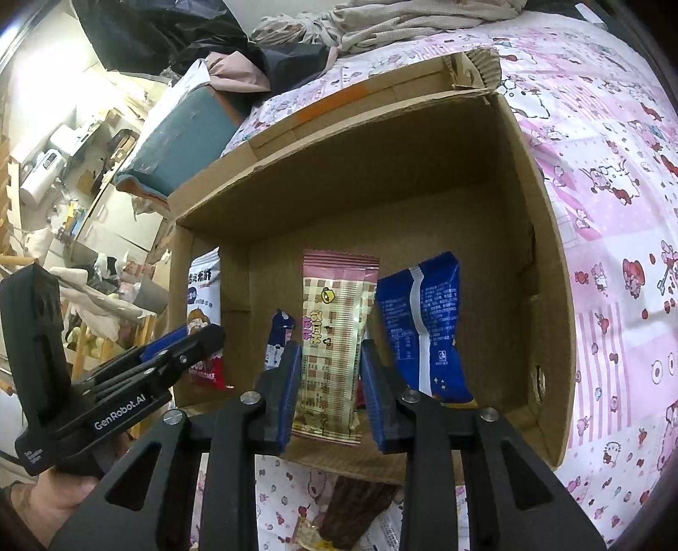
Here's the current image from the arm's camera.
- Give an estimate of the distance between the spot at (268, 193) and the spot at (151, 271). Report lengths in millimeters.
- about 2336 mm
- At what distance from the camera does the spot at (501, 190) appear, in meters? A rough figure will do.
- about 0.14 m
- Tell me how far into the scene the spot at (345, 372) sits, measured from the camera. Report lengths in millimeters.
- about 111 mm
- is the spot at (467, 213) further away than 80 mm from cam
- yes
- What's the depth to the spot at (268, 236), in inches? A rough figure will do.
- about 11 in
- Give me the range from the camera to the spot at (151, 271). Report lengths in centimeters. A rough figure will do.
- about 195 cm
